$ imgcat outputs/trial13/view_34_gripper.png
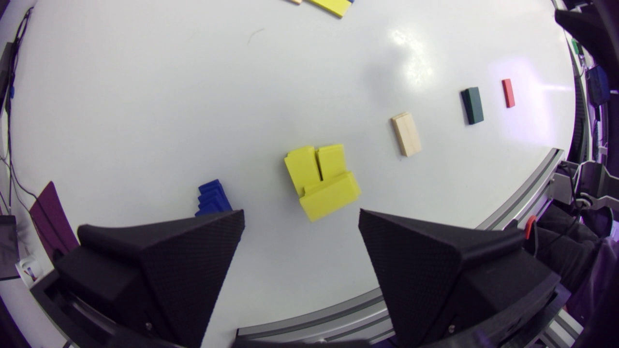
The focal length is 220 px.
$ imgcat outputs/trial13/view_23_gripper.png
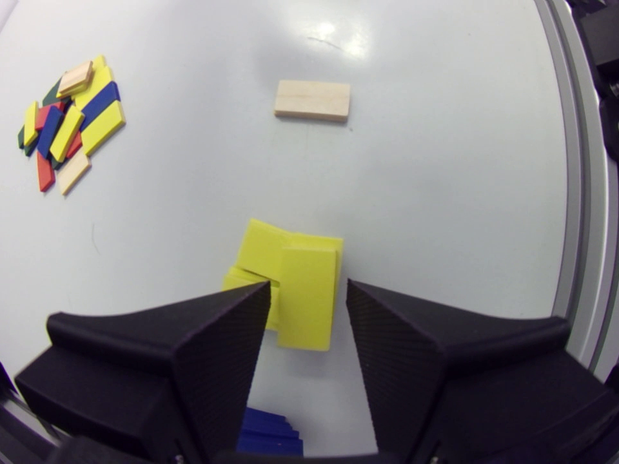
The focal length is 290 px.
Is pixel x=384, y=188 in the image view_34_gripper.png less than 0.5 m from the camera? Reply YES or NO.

YES

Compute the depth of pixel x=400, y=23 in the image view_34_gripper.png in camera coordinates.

0.181 m

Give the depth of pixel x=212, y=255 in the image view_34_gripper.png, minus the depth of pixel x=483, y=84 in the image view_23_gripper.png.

-0.062 m

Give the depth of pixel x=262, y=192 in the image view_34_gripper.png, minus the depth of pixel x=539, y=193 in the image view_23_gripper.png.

0.064 m

